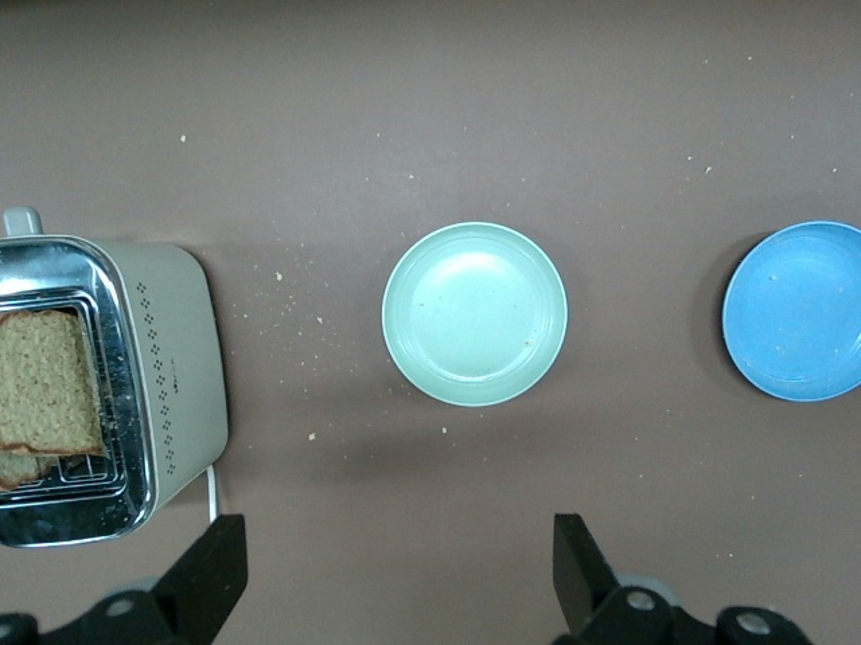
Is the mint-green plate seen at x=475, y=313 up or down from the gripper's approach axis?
up
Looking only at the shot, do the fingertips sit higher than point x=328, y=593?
yes
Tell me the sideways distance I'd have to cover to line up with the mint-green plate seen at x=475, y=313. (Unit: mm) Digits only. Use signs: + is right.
54
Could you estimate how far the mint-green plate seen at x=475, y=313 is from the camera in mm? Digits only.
576
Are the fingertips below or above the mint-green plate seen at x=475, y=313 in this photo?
below
